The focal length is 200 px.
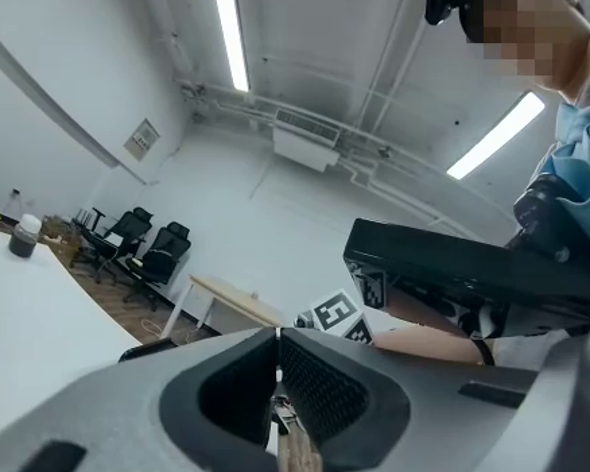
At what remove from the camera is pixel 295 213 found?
3.08m

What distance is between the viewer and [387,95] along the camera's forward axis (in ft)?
7.11

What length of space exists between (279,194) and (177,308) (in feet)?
7.05

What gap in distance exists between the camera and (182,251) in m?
2.60

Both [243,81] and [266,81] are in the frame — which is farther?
[266,81]

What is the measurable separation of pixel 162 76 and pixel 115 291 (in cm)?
315.9

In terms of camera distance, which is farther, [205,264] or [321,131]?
[205,264]

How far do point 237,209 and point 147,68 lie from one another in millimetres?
2520

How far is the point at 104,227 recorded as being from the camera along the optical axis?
242.4 cm

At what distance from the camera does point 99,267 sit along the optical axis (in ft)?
6.65

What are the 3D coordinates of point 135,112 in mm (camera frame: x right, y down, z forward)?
(-2264, -1780, 2130)

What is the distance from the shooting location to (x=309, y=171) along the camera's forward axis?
10.718ft

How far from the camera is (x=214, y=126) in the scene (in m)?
3.42

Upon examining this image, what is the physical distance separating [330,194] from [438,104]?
1.96m

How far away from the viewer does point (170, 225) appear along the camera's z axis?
8.658 feet

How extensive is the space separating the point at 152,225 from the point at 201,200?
0.93 meters

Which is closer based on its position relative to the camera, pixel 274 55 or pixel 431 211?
pixel 274 55

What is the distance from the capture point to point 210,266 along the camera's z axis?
282.3cm

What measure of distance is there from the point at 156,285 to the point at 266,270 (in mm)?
1704

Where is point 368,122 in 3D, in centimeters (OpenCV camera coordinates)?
(108.3, -162.9, 264.4)

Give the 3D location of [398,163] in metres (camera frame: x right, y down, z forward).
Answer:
(1.608, -1.100, 2.907)
